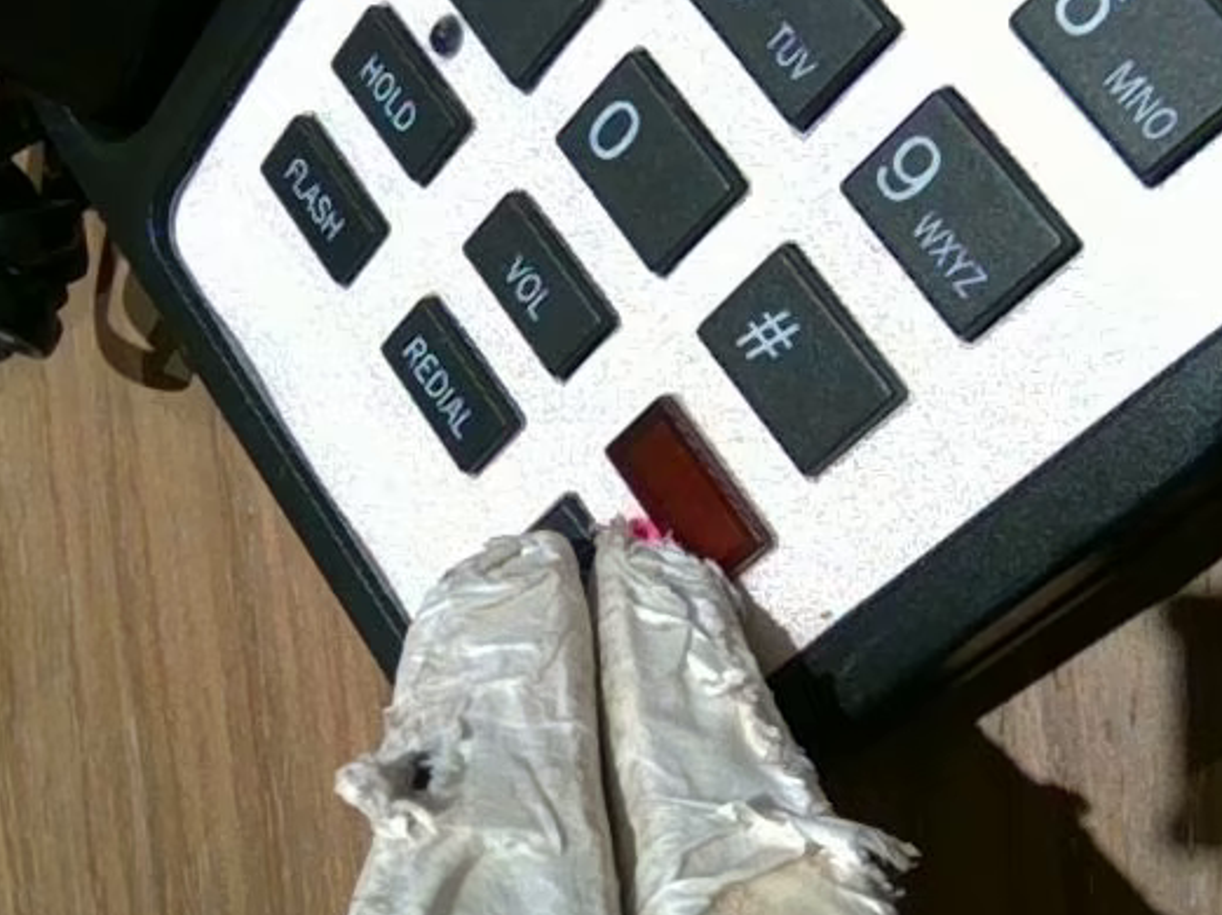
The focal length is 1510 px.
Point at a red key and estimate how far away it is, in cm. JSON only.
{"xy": [686, 482], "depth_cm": 12.3}
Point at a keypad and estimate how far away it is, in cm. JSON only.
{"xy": [751, 106], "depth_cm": 11.3}
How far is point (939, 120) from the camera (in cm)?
10.5
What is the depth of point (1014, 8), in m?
0.10
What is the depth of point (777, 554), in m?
0.12
